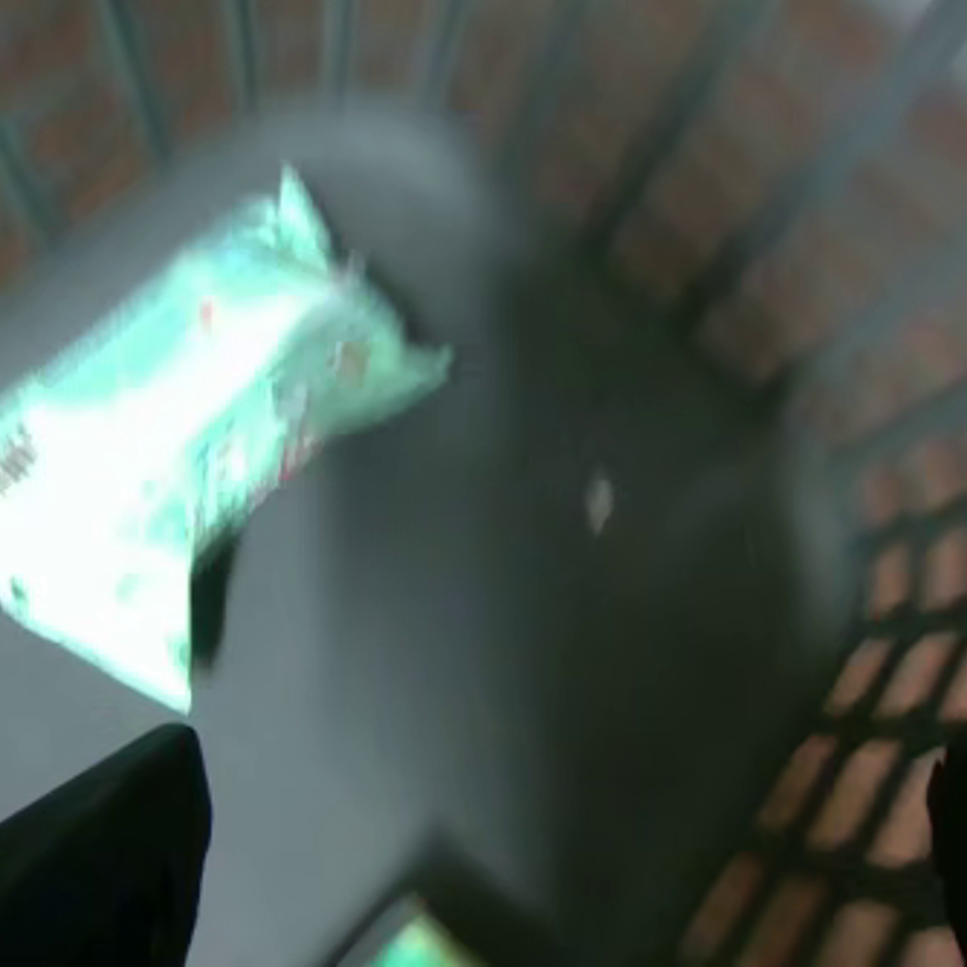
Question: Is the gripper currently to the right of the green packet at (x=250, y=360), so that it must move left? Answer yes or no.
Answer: Yes.

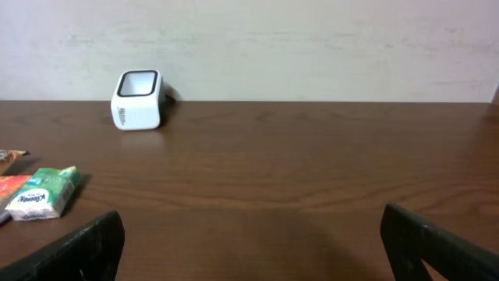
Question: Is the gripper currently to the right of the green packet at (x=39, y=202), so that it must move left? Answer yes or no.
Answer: Yes.

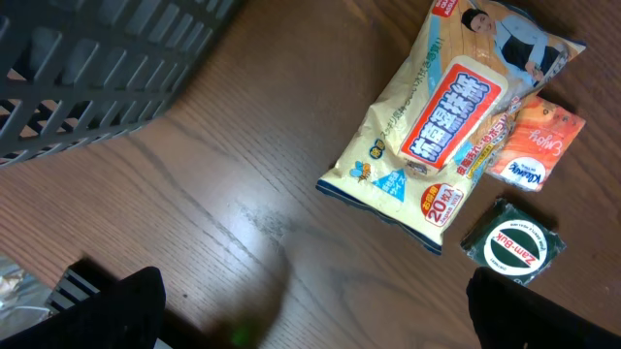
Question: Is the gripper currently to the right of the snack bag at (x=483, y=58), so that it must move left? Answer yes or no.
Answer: No.

